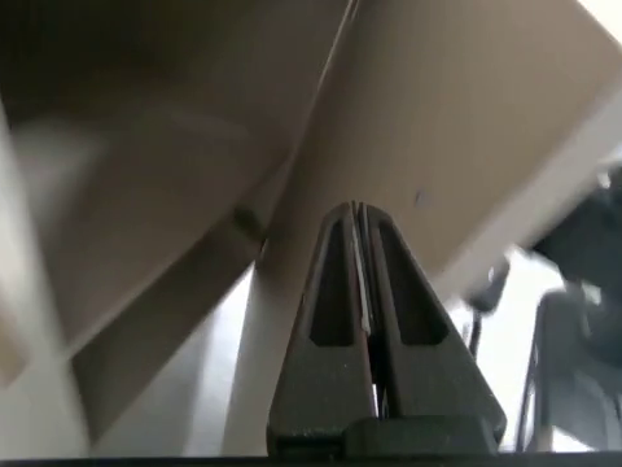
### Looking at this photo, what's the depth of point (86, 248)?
around 384 millimeters

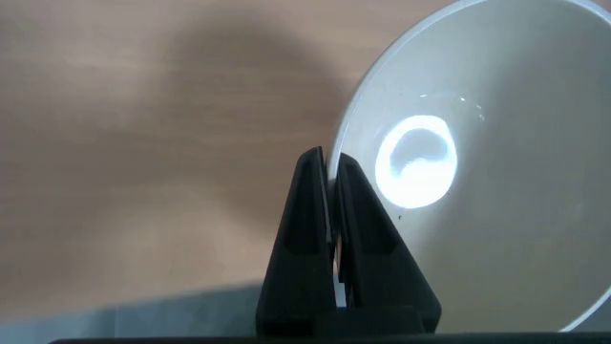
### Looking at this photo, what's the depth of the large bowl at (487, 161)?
around 163 millimeters

